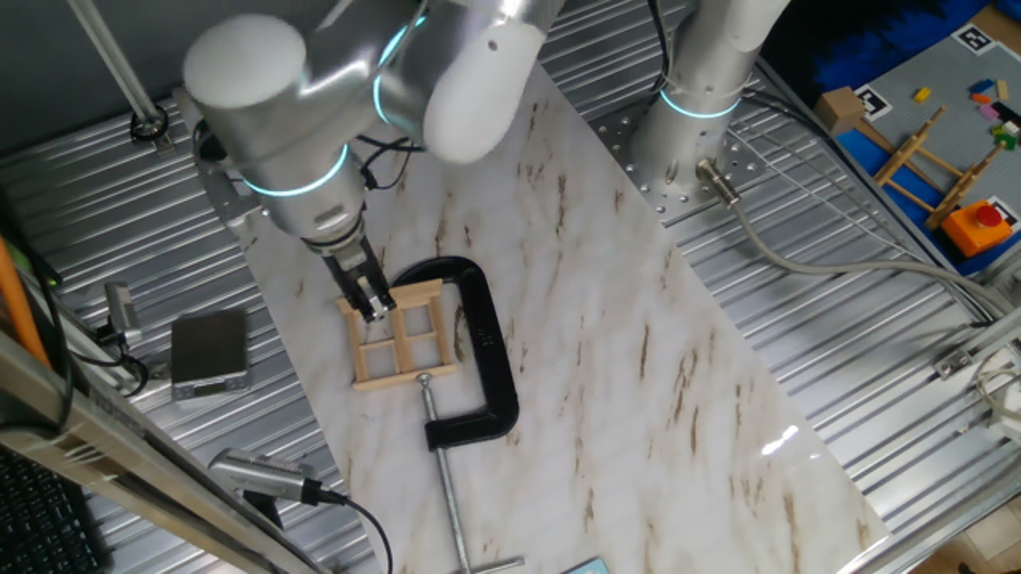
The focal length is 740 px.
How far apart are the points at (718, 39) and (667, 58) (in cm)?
10.9
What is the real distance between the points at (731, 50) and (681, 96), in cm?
11.1
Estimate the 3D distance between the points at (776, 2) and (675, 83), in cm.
18.2
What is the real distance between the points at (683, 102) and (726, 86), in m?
0.066
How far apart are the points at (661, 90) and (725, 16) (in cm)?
19.1
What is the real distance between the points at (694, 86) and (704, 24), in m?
0.099
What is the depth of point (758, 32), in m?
0.945
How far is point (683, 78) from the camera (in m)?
1.032
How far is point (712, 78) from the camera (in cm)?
100.9
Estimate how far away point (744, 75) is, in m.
1.023
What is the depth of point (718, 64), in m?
0.985
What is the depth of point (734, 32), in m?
0.929
